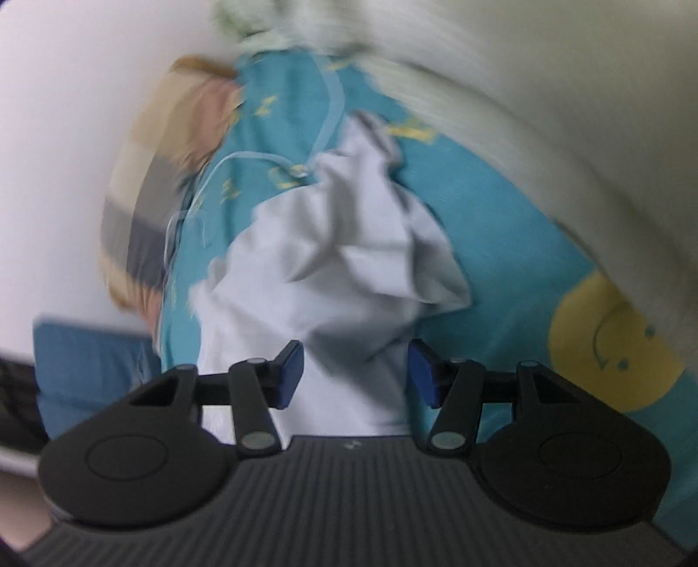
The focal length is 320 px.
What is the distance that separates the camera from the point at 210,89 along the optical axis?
2.146 feet

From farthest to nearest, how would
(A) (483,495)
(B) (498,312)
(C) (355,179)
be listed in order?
1. (C) (355,179)
2. (B) (498,312)
3. (A) (483,495)

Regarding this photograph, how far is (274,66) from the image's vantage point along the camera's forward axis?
45.2cm

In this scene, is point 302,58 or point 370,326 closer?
point 370,326

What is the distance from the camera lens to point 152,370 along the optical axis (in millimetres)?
896

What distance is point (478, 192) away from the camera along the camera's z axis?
0.165m

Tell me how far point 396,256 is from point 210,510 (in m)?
0.127

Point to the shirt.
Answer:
[349,244]

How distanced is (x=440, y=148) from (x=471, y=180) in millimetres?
34

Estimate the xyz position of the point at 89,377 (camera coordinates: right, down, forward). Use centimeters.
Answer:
(-109.3, 43.6, 95.5)

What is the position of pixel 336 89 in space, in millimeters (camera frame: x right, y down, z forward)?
(-18, -178, 283)

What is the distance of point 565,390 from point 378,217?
0.433 feet

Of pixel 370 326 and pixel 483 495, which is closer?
pixel 483 495

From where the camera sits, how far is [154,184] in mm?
700

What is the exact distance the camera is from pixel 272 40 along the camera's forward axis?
0.394 m

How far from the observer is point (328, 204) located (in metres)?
0.184

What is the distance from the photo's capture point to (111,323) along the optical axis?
1026mm

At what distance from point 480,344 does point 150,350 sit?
4.066 ft
